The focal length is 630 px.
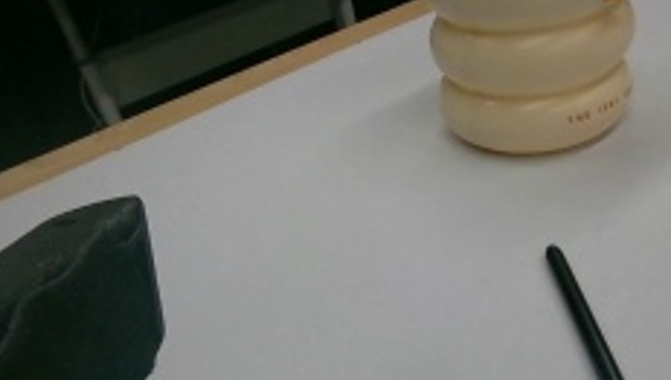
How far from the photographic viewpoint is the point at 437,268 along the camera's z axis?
265 millimetres

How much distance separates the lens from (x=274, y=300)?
0.893 ft

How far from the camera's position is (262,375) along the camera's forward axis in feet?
0.773

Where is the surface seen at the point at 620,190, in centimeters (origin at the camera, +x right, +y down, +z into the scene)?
(13.3, -0.1, 28.3)

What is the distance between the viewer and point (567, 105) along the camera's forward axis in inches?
11.85

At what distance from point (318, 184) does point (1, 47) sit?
59.62 inches

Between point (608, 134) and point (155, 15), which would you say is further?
point (155, 15)

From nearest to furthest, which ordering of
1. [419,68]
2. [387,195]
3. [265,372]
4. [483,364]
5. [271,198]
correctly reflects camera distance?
[483,364]
[265,372]
[387,195]
[271,198]
[419,68]

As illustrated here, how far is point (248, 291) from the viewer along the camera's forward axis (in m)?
0.282

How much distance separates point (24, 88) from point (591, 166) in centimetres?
163.2

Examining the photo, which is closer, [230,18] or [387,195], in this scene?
[387,195]

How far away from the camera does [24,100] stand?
1.669 metres

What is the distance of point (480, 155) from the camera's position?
0.337 meters

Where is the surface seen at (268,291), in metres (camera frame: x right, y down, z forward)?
(-0.028, 0.045, 0.278)

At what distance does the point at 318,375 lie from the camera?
229 mm

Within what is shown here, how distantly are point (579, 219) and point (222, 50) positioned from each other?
1.774m

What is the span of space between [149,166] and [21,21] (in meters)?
1.400

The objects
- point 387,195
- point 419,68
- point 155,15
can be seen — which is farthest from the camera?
point 155,15

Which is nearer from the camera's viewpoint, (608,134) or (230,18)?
(608,134)

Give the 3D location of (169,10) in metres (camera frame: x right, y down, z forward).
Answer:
(-0.445, -0.489, 1.851)

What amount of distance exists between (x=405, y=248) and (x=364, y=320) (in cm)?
4.7

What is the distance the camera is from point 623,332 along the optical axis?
0.692 ft

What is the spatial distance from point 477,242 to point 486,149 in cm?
8.5
